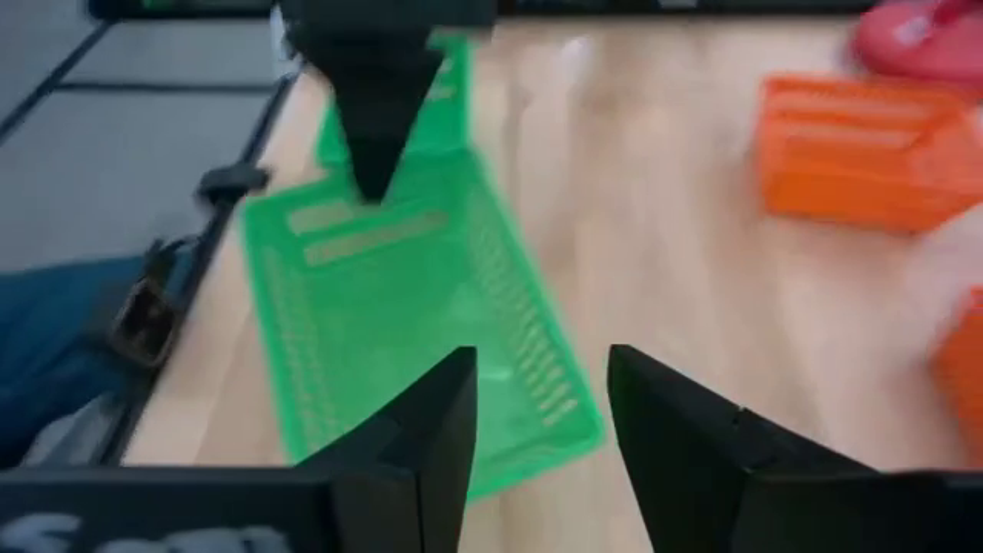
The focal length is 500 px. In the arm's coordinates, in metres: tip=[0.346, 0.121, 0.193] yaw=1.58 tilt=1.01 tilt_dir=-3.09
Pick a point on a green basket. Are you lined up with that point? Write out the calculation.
Green basket: at (393, 283)
Where the gripper would land if it went straight down: (542, 535)
Error right in the picture ≈ -0.093 m
Error up in the picture ≈ 0.155 m
Picture right, in the arm's axes = (cos(yaw), sin(yaw)) = (cos(1.58), sin(1.58)) = (-0.009, 1.000)
Picture up, in the arm's axes = (-sin(yaw), cos(yaw)) = (-1.000, -0.009)
Move = error right × picture right + error up × picture up = -0.093 × (-0.009, 1.000) + 0.155 × (-1.000, -0.009) = (-0.154, -0.094) m
Target = tip + move = (0.346, 0.121) + (-0.154, -0.094) = (0.192, 0.027) m
Distance to move = √((-0.154)² + (-0.094)²) = 0.180 m
Lined up (within 0.02 m)? 0.180 ≥ 0.02, so no
